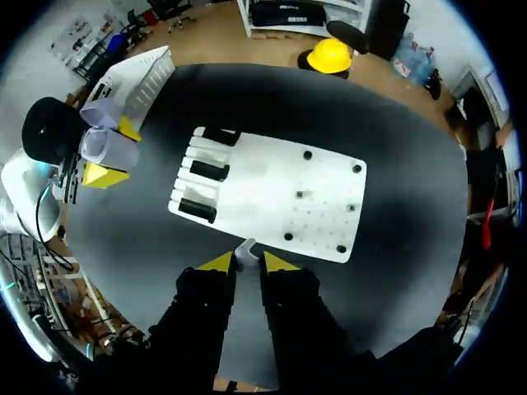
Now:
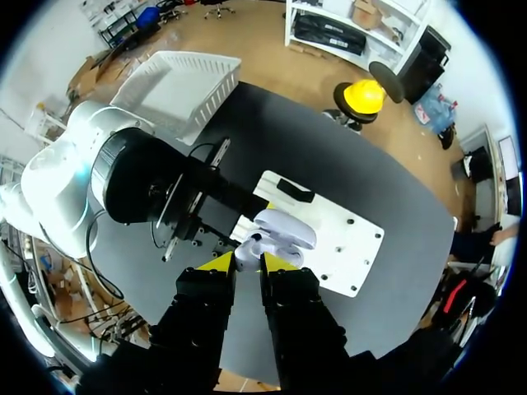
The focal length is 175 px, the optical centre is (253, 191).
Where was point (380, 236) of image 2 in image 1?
[361, 169]
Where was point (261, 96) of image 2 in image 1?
[195, 69]
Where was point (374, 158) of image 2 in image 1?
[326, 86]
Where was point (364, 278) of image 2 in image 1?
[354, 232]
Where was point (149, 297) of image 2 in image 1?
[120, 290]
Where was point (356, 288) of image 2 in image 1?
[346, 248]
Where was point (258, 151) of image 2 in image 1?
[190, 114]
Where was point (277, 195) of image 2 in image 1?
[210, 147]
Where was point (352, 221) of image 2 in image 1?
[310, 154]
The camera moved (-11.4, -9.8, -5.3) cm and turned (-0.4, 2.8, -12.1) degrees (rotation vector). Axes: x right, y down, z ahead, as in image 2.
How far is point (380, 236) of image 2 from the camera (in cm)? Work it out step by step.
Same point in image 1: (361, 169)
Lens distortion: too large to triangulate
Depth by eye ~ 29.2 cm
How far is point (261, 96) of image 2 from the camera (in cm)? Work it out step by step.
Same point in image 1: (195, 69)
Lens distortion: too large to triangulate
Depth by eye ~ 38.3 cm
